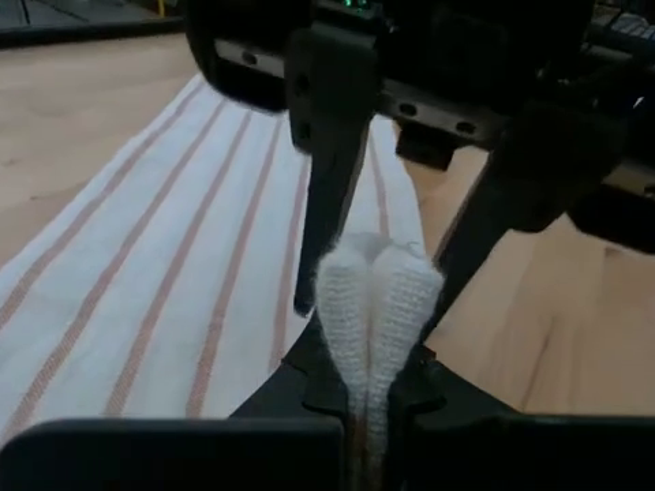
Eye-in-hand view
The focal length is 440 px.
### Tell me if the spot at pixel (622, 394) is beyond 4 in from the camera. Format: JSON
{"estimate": true}

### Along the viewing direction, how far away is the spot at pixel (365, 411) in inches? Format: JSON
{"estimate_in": 2.9}

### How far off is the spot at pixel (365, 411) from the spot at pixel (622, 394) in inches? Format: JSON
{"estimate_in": 9.4}

